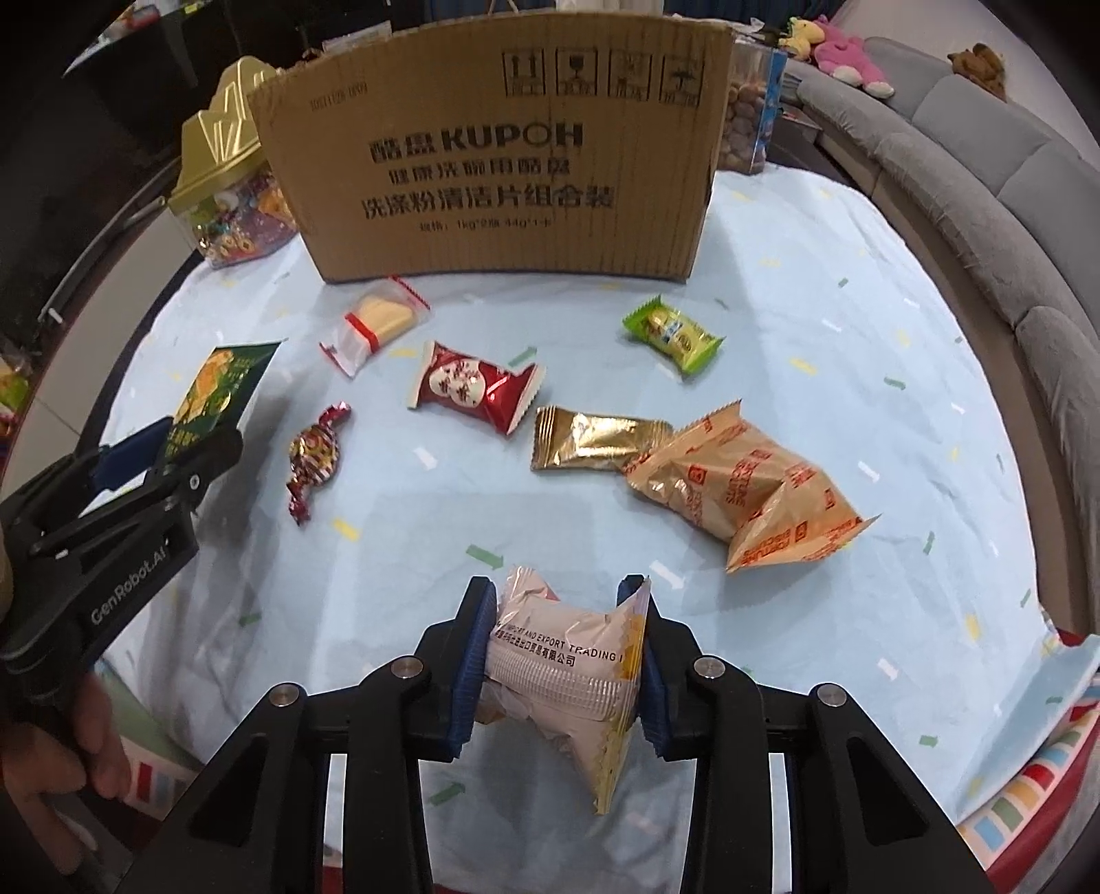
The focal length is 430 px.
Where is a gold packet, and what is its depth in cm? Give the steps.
Position in the image: (570, 439)
Opposite edges: (534, 437), (652, 450)
Size in pixels = √((652 − 534)² + (450 − 437)²) = 119 px
Physical size ≈ 4.8 cm
Distance from the camera = focal length × physical size ÷ size in pixels = 430 × 4.8 ÷ 119 = 17.3 cm
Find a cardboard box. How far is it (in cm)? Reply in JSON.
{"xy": [529, 141], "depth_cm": 14.7}
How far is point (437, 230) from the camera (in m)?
0.197
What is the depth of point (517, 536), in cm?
16.0
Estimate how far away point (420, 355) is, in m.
0.201
